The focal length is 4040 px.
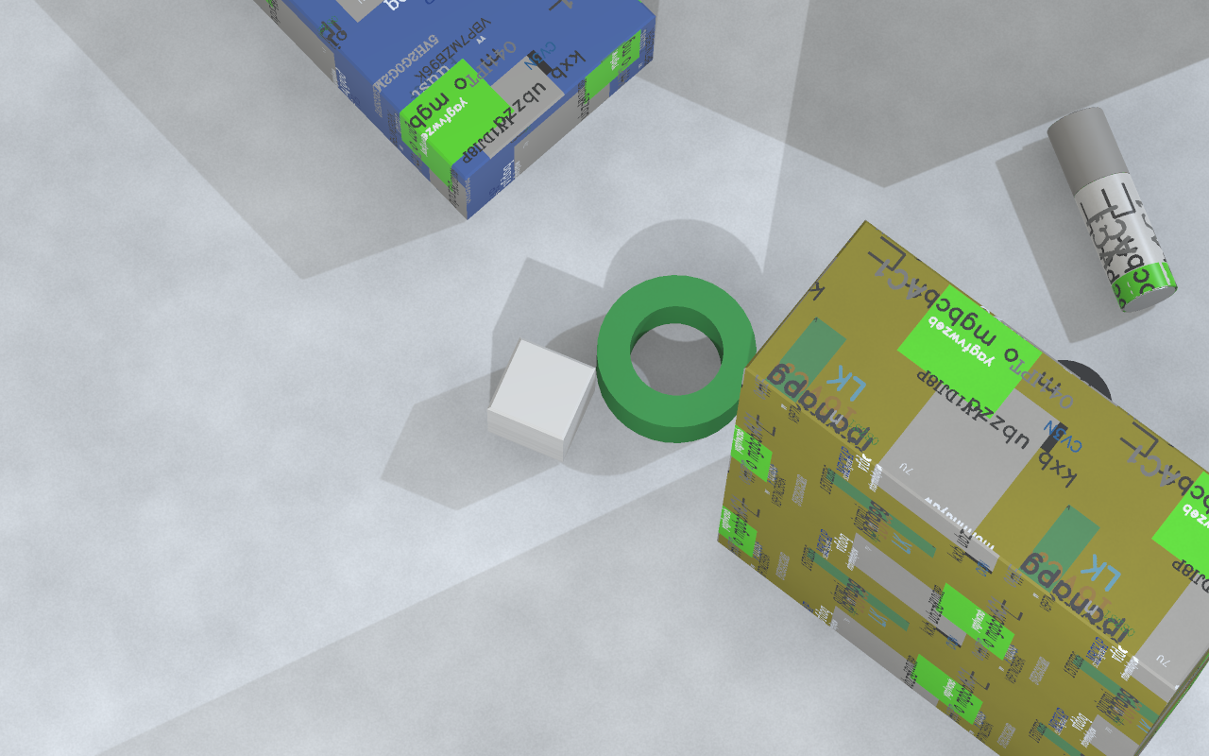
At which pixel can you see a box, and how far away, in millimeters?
(970, 511), 1178 millimeters

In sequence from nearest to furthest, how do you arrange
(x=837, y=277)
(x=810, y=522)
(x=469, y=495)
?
(x=837, y=277) < (x=810, y=522) < (x=469, y=495)

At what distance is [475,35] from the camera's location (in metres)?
1.388

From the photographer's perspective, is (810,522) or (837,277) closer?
(837,277)

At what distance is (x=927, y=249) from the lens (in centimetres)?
141.1

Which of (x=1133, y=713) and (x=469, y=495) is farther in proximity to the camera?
(x=469, y=495)

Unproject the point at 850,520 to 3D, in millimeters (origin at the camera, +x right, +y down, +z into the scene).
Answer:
(76, 44, 1246)

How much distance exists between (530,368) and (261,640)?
12.9 centimetres

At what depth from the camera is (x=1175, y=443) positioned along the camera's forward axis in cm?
139.1

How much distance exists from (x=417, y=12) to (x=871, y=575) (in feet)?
0.864

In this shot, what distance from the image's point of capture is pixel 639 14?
1391mm

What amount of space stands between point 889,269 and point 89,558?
1.069ft

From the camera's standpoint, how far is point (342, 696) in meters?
1.360

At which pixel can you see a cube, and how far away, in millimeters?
(541,399), 1363 millimeters

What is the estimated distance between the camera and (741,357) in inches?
54.26

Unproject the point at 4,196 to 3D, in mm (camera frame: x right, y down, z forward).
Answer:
(-210, -64, 1412)

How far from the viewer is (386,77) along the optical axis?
4.536ft

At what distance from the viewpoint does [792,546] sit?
131.7 centimetres

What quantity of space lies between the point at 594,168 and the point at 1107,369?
0.192 m
